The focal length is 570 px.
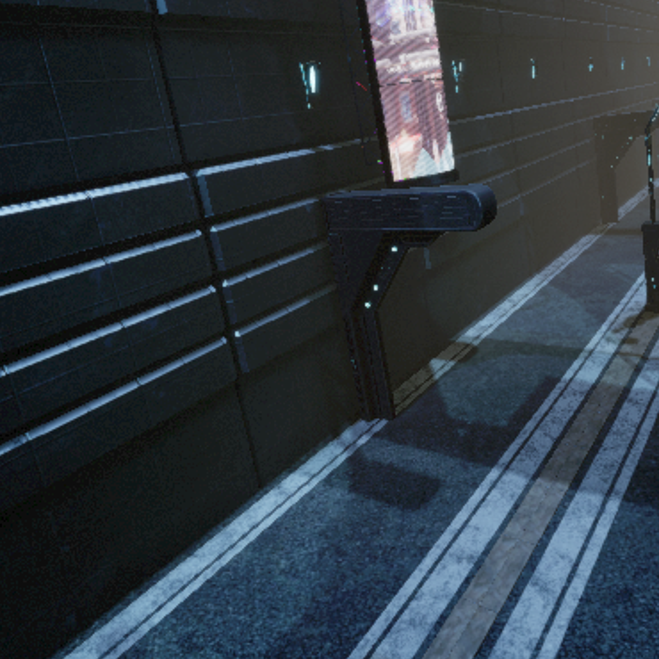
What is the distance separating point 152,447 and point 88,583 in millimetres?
1859

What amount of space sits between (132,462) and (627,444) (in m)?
8.21

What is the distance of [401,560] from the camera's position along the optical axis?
8980mm

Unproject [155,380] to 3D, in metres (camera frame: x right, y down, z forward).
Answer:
(-2.51, 0.67, 9.36)

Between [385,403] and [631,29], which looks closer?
[385,403]

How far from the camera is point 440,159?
48.1 ft

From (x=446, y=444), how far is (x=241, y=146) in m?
6.80

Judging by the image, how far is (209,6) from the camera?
9.05 meters

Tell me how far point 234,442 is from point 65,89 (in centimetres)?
624

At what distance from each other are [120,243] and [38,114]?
196 cm

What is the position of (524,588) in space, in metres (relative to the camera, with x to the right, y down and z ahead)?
(2.66, 3.40, 7.96)

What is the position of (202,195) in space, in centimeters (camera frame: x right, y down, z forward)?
(-203, -225, 954)

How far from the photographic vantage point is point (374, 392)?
12673mm

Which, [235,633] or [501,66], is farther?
[501,66]

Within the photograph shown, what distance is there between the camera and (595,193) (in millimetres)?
24385

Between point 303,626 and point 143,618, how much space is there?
243cm

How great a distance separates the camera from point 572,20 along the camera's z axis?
67.5 ft

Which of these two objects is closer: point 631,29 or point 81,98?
point 81,98

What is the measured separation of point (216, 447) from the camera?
417 inches

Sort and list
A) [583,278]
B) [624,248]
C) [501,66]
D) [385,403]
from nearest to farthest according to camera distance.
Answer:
[385,403]
[501,66]
[583,278]
[624,248]

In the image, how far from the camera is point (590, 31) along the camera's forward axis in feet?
72.4

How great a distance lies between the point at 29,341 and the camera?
8033 millimetres

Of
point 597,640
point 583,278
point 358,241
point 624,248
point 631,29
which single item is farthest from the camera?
point 631,29
